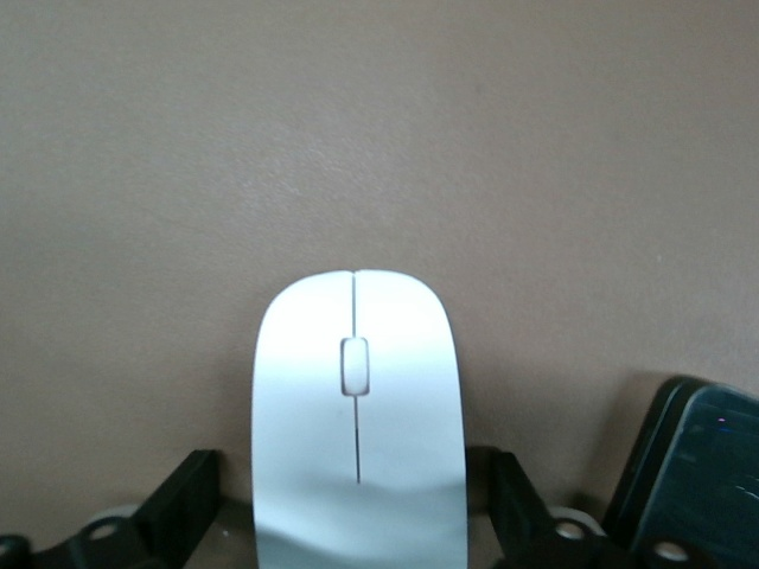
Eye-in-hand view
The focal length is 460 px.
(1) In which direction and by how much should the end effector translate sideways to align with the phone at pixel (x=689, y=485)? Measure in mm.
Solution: Right by 98mm
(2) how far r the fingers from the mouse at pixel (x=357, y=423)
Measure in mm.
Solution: 42mm
